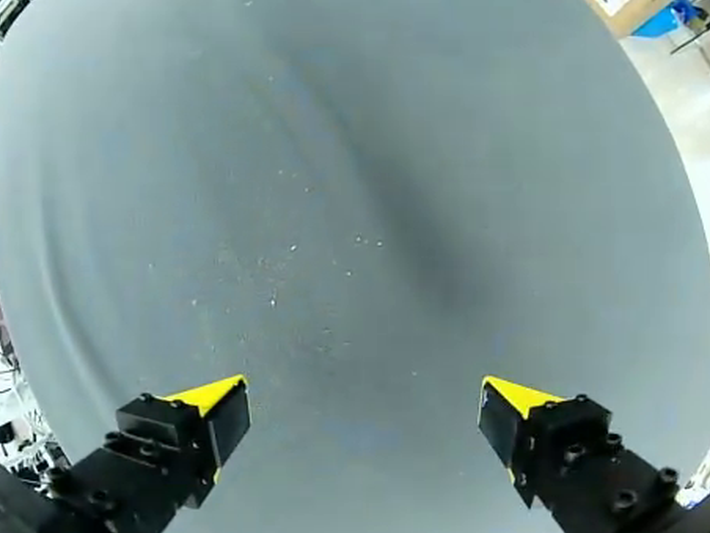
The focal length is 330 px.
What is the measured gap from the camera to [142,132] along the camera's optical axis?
194 millimetres

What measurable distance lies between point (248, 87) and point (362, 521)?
33.0 centimetres

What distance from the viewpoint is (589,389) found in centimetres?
20.0

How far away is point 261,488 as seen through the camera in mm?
201

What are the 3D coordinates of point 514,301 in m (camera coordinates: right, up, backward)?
(0.104, -0.023, -0.197)

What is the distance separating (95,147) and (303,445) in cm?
28.1

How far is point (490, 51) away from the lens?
19.3 centimetres

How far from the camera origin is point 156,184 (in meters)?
0.20

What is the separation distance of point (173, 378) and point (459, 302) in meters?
0.20

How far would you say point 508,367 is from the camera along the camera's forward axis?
0.20m

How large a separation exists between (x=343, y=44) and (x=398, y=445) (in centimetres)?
27.8

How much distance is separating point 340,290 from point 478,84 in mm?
170

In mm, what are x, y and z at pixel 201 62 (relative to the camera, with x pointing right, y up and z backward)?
(-115, 151, -193)

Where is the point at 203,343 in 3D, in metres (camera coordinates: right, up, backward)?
(-0.100, -0.051, -0.198)

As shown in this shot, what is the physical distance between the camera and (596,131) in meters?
0.19

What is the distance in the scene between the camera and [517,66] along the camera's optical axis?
19.3 centimetres

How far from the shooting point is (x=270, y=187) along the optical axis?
195 millimetres

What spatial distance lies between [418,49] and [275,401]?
259 millimetres
